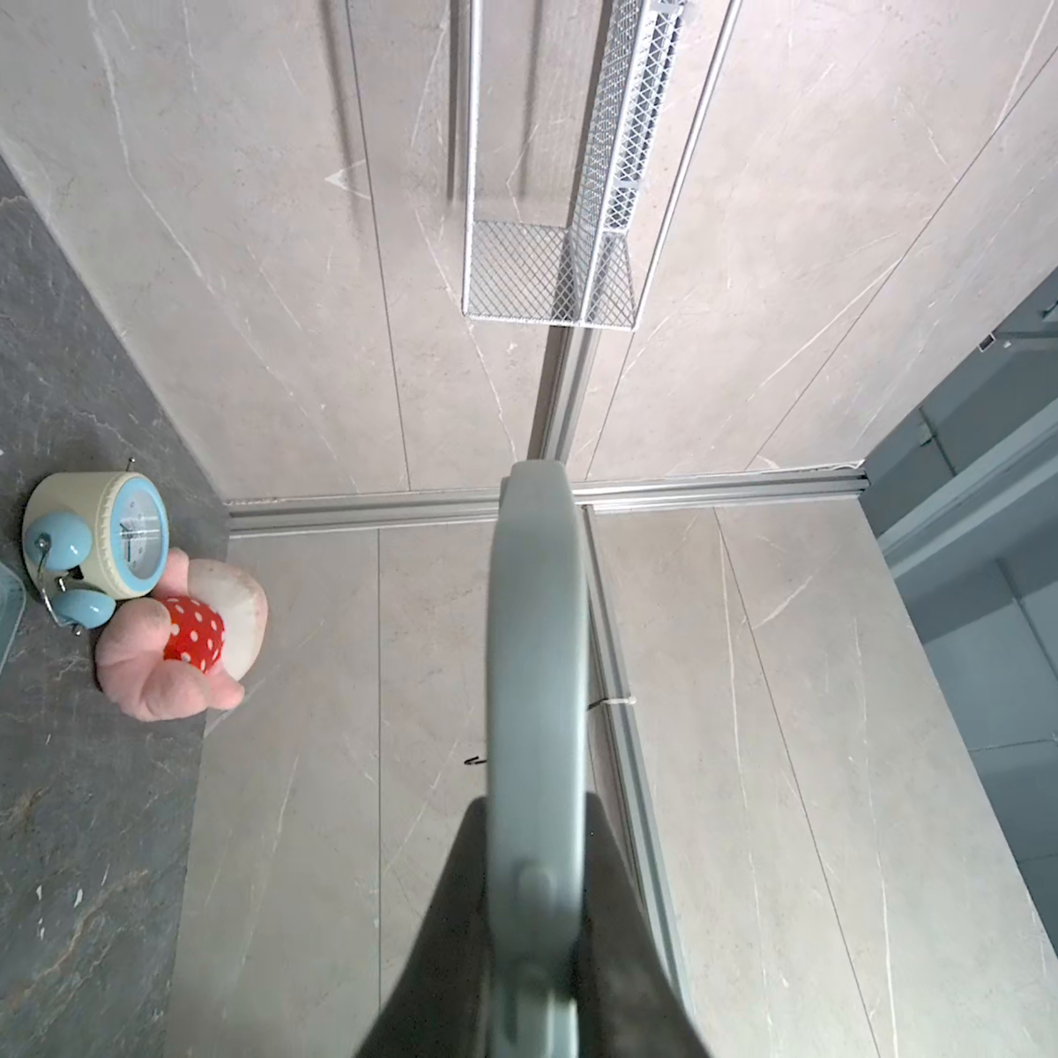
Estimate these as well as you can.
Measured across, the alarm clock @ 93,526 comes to 3.7 inches.
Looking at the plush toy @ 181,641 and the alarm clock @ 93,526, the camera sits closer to the alarm clock.
